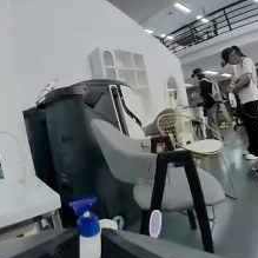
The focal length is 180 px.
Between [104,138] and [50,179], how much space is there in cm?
95.7

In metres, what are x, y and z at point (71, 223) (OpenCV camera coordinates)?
(-0.419, 0.716, 1.185)

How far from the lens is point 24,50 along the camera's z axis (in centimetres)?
183.6

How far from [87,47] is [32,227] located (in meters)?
2.483

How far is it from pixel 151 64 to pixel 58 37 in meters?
1.806

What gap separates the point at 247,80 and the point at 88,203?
2.480 meters

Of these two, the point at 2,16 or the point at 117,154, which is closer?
the point at 117,154

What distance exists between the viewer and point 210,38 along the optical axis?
5.141 m

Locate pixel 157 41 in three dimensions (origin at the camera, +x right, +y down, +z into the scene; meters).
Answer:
(0.627, -1.818, 3.624)

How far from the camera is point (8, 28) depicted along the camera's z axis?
1.141m

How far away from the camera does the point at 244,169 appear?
1.930m

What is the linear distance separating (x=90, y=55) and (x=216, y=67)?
5.124m

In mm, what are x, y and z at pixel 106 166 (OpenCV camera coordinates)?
(-135, 232, 1075)

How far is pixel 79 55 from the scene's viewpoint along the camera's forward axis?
2.381 metres

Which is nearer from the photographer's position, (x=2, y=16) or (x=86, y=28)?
(x=2, y=16)

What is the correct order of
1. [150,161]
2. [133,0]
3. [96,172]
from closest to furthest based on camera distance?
[150,161] → [96,172] → [133,0]

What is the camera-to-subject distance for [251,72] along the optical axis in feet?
6.628

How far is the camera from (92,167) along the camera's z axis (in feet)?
3.405

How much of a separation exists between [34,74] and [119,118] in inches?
55.35

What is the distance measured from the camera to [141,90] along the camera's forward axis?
291.7cm

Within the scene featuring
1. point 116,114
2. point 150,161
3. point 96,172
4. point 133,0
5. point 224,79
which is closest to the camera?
point 150,161

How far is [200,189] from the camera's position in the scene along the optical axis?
590mm

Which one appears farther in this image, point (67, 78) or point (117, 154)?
point (67, 78)
